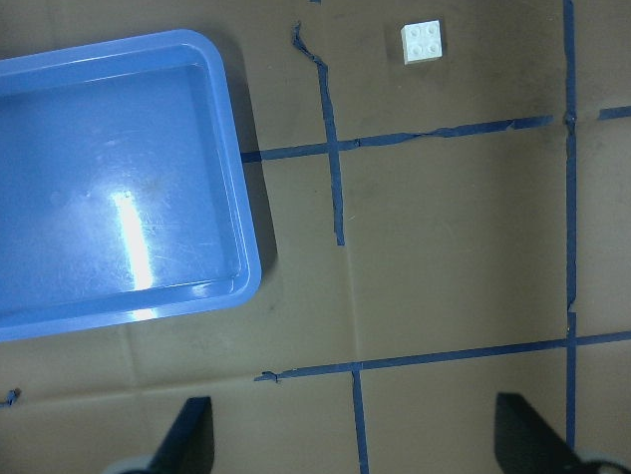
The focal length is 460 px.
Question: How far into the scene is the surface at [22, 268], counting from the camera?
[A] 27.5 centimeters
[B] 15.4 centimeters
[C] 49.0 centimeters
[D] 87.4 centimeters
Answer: C

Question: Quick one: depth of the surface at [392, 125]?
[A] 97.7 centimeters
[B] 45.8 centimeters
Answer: B

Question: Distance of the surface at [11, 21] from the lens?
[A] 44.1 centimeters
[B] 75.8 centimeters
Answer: A

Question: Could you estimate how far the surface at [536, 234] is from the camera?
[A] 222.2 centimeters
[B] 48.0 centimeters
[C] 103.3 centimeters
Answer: B

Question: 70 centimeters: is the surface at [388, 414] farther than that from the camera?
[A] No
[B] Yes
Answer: A

